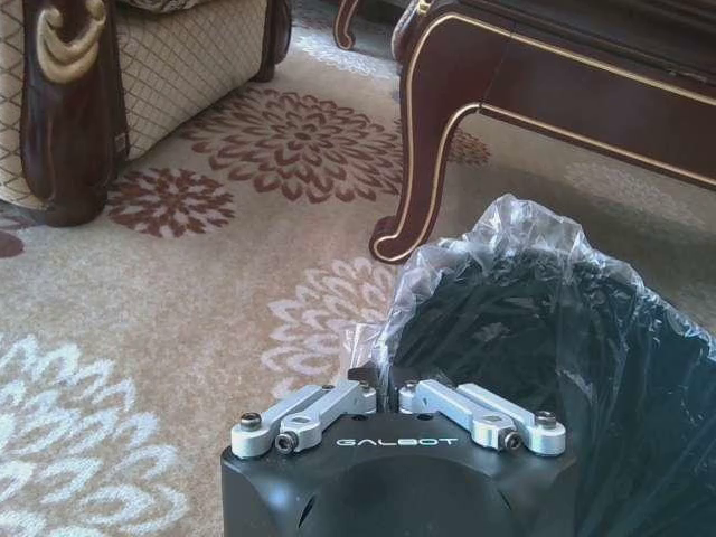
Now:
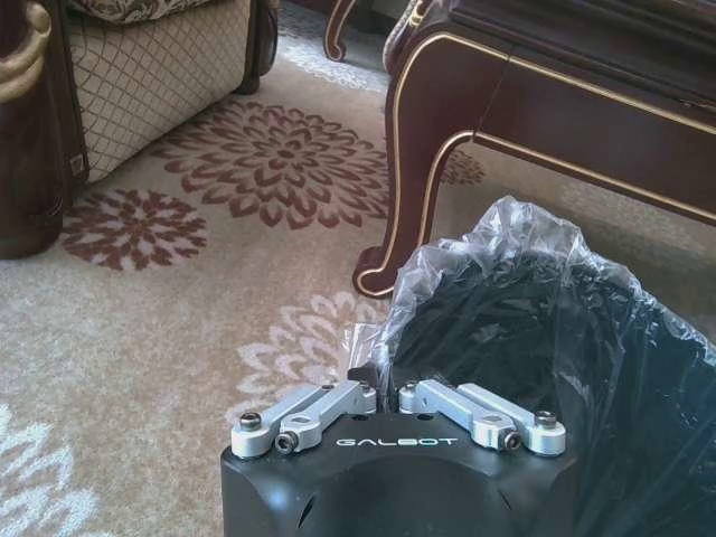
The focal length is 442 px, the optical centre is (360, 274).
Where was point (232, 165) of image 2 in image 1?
[253, 146]
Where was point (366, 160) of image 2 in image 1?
[378, 142]
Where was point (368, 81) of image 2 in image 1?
[377, 68]
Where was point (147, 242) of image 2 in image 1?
[181, 213]
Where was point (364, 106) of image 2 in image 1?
[374, 92]
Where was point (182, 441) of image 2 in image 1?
[226, 377]
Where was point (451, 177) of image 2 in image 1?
[459, 157]
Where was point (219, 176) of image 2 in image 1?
[243, 156]
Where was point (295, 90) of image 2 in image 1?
[309, 77]
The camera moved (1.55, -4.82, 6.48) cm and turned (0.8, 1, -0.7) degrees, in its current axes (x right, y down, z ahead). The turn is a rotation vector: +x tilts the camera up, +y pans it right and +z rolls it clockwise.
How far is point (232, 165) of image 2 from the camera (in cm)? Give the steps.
Match in image 1: (253, 146)
Lens distortion: small
Without the rotation = (253, 146) rotated by (-0.8, -1, 0.7) degrees = (247, 151)
Parallax in x = 247 - 232 = 15 px
Pixels from centre = 247 - 360 = -113 px
Depth = (focal length * move right - pixels from centre * move ahead) / parallax = (442 * 1.55 - (-113) * 6.48) / 15 = (685.1 - (-732.24)) / 15 = 1417.34 / 15 = 94.5 cm
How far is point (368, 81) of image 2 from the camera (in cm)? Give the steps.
Match in image 1: (377, 68)
Lens distortion: small
Without the rotation = (377, 68) rotated by (-0.8, -1, 0.7) degrees = (372, 76)
Parallax in y = 76 - 81 = -5 px, too small to triangulate
Depth by eye ≈ 162.3 cm
